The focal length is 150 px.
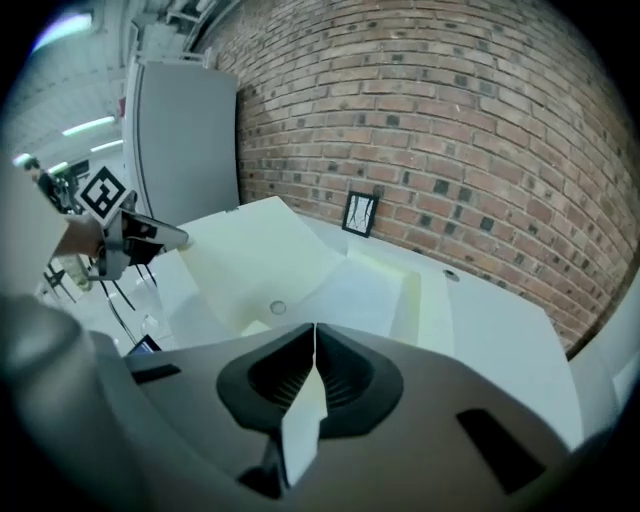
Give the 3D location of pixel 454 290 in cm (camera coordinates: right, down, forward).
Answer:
(36.0, 10.3, 31.4)

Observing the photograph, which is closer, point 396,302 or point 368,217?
point 396,302

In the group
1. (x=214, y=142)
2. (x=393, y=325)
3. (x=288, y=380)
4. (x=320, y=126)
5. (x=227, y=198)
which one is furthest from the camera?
(x=227, y=198)

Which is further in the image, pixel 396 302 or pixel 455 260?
pixel 455 260

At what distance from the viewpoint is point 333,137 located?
18.96 inches

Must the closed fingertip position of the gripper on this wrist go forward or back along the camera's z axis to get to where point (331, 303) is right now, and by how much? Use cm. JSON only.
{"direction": "forward", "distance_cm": 16.7}

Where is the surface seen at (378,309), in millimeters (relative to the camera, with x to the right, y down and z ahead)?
(113, 109, 263)

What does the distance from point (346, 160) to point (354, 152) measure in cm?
4.1

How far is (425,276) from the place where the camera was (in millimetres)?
277

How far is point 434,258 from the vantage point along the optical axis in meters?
0.454

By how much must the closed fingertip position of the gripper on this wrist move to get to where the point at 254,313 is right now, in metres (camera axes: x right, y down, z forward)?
(-0.104, 0.055, 0.135)

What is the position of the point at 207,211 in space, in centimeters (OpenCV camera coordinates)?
(-60.9, -22.0, 71.3)

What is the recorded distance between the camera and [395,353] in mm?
63

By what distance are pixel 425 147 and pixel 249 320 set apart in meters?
0.619

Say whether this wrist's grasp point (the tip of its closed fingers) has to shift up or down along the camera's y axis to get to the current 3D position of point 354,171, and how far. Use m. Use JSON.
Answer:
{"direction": "up", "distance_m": 0.339}

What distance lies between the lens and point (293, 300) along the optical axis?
27.5 centimetres

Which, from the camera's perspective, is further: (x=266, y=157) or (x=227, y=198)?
(x=227, y=198)

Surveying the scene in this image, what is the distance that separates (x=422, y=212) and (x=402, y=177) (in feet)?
0.426

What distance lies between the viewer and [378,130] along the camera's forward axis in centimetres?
39.3

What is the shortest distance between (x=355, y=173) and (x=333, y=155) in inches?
4.42

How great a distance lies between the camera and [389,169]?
0.431m

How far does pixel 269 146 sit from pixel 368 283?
2.527 ft

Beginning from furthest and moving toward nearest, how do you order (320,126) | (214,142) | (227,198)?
(227,198)
(214,142)
(320,126)

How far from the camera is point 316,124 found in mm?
489

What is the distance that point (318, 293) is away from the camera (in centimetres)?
29.4

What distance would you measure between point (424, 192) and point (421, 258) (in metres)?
0.214

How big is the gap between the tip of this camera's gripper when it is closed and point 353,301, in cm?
19.2
